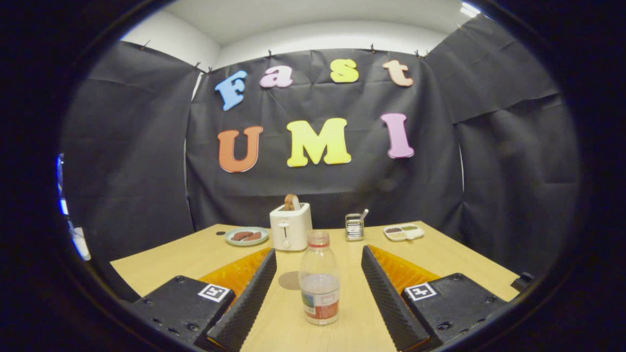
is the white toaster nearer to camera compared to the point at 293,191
yes

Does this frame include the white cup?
no

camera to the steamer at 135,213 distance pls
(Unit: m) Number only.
steamer not visible

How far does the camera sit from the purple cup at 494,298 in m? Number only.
purple cup not found

